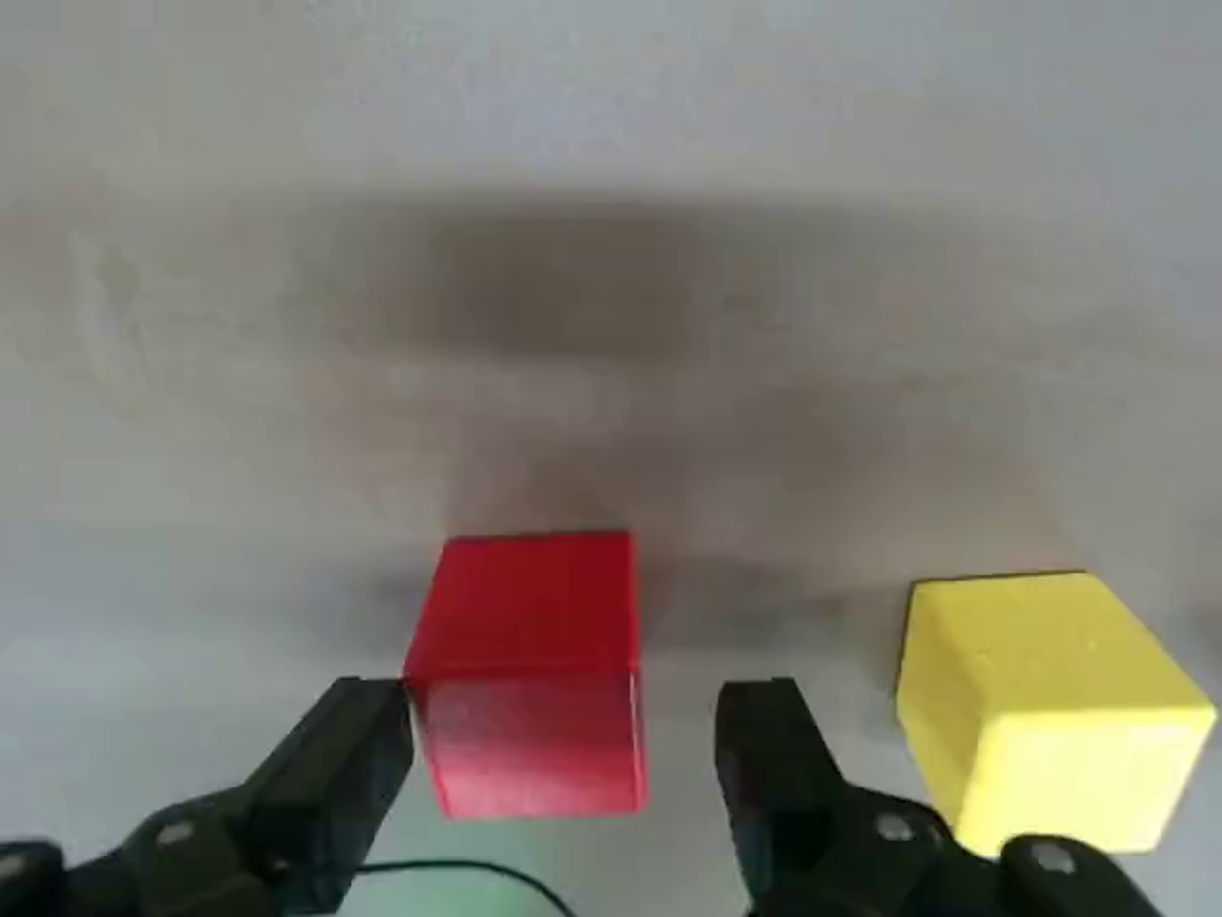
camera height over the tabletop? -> 0.160 m
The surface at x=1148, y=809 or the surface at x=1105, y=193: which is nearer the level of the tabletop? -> the surface at x=1105, y=193
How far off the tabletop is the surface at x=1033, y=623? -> 0.021 m
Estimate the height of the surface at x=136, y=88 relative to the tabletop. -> 0.000 m
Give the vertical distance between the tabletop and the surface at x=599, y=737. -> 0.053 m
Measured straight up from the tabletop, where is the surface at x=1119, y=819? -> 0.052 m
